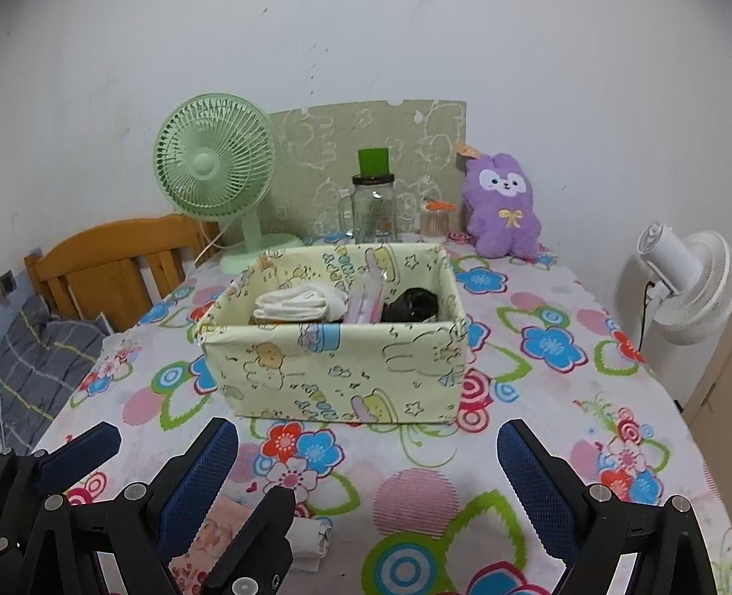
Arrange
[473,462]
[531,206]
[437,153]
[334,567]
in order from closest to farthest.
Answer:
[334,567] < [473,462] < [531,206] < [437,153]

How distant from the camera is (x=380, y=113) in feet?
1.92

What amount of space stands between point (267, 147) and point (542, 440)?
50.4cm

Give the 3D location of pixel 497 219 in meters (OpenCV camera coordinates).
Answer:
(0.224, -0.138, 0.526)

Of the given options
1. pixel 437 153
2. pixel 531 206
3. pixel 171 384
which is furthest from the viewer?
pixel 437 153

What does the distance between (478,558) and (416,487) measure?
7.0cm

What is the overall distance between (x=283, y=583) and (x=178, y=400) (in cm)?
22.1

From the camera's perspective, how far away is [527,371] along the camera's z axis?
291 mm

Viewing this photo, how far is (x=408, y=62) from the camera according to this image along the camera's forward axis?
0.53 metres

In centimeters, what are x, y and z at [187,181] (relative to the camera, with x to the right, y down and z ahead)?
(-27.6, -18.7, 44.1)

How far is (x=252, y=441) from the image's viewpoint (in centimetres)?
24.4

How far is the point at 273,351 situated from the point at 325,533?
0.12 m

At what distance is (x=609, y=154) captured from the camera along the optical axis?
0.55 metres

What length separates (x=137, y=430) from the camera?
0.825 ft

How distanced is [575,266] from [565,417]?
0.59 meters

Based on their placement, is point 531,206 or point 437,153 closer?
point 531,206

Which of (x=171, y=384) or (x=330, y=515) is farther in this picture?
(x=171, y=384)

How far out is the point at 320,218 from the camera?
701 mm

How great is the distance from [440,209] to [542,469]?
0.53m

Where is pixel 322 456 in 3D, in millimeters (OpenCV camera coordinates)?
(-34, 121, 230)

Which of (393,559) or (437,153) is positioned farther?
(437,153)

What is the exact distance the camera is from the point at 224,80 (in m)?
0.56

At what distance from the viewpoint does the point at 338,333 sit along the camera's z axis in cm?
20.7
